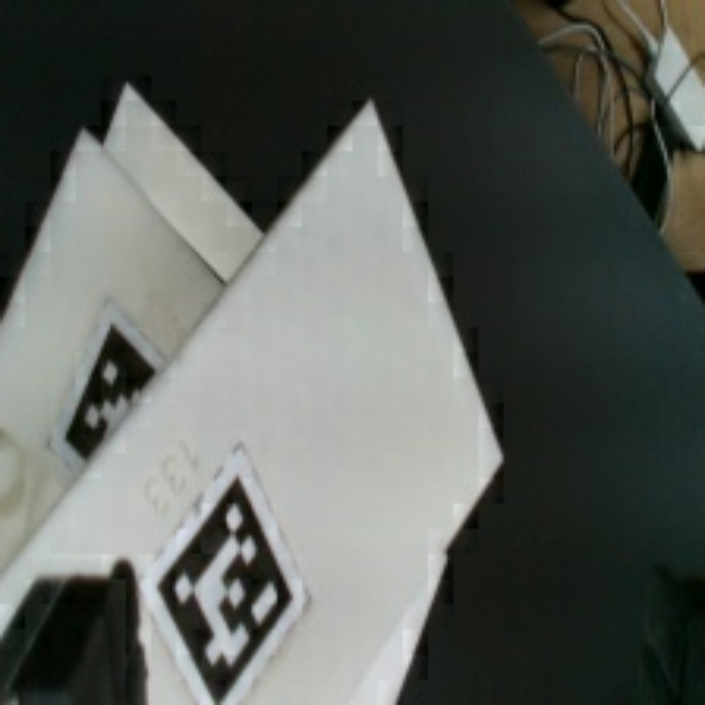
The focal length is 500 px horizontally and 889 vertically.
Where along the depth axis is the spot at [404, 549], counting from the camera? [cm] around 11.3 centimetres
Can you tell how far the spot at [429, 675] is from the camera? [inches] around 11.9 inches
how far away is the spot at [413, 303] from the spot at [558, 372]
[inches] around 9.4 inches
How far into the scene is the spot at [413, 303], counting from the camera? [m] around 0.112 metres
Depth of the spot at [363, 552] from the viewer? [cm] around 11.1 centimetres
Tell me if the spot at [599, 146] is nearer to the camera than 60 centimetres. yes
